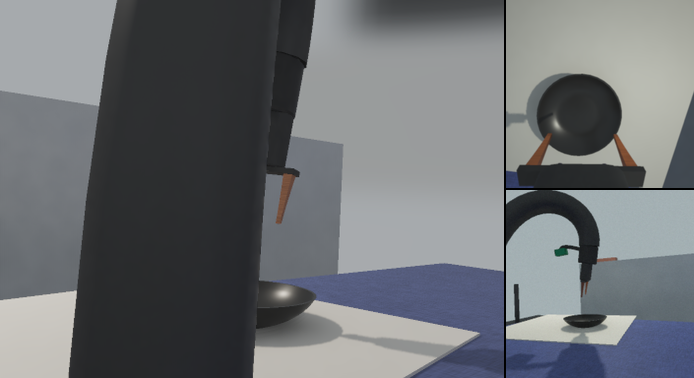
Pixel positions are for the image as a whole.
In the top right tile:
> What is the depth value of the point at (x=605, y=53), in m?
0.253
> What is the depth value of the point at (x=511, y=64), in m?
0.219
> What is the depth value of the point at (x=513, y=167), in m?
0.247
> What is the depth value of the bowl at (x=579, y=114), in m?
0.256
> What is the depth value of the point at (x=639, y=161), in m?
0.306
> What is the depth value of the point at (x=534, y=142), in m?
0.249
